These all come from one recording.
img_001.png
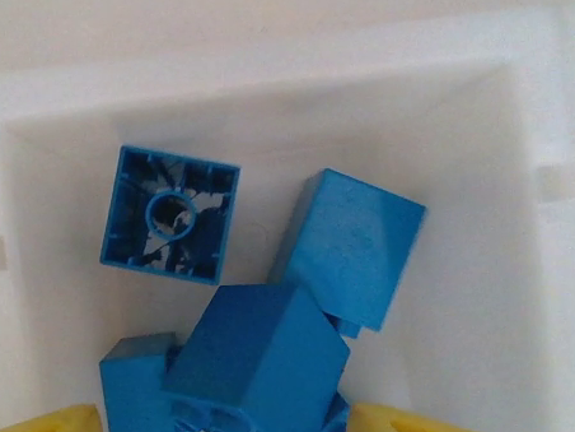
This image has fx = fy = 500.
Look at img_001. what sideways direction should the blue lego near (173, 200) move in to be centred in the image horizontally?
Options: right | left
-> right
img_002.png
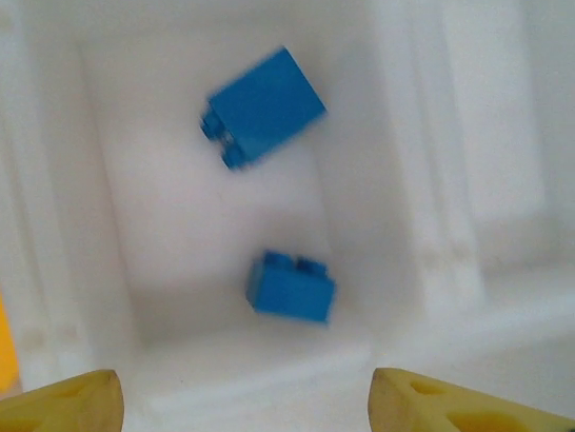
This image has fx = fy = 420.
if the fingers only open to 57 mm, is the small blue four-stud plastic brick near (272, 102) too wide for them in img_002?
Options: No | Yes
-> No
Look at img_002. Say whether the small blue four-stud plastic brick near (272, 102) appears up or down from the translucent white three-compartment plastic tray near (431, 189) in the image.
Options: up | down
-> up
